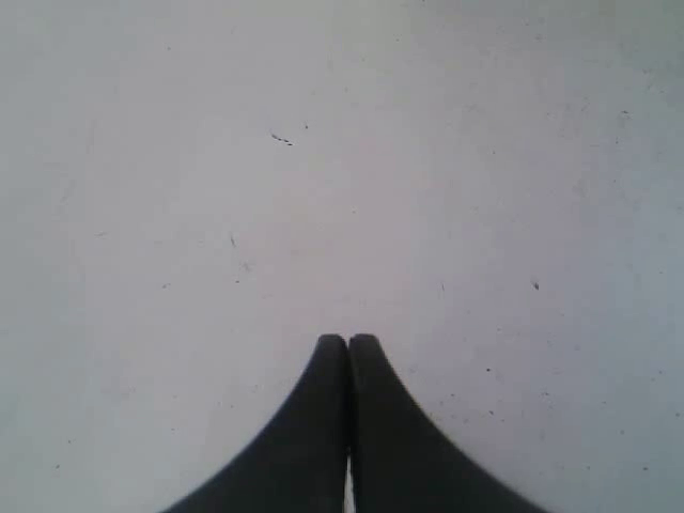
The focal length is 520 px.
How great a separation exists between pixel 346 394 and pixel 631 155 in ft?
0.828

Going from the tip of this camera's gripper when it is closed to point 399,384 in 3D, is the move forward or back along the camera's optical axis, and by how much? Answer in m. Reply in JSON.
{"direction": "back", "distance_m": 0.026}

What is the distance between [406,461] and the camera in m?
0.070

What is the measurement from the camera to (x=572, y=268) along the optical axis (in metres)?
0.239

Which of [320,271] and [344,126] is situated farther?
[344,126]

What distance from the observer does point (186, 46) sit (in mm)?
339

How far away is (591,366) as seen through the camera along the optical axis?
0.212m

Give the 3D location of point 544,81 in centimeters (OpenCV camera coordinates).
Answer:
(12.2, -9.0, 31.6)

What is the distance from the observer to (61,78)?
0.320 metres

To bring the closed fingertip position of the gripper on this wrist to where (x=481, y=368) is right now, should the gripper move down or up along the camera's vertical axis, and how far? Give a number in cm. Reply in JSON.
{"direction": "down", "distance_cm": 2.2}

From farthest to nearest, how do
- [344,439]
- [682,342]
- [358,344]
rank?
[682,342]
[358,344]
[344,439]

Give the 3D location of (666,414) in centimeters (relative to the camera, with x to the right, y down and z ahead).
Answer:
(12.4, 6.9, 20.1)

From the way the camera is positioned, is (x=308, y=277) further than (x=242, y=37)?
No

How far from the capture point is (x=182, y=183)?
27.0 centimetres

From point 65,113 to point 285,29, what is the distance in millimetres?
145

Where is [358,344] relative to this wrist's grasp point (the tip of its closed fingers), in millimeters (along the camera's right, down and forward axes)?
(2, -9, -10)

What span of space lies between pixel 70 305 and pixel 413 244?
15.5cm

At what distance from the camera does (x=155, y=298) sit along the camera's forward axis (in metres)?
0.232

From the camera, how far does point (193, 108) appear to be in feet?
0.997

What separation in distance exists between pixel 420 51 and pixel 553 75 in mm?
81

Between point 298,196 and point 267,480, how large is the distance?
0.206m

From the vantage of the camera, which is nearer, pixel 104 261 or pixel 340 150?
pixel 104 261

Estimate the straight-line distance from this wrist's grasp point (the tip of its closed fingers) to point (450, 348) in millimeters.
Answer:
107

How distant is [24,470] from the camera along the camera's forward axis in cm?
19.3

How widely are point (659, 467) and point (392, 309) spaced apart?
0.111 meters

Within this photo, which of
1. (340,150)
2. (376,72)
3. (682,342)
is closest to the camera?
(682,342)

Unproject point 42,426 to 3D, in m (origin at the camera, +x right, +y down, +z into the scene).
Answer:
(-0.113, 0.073, 0.201)
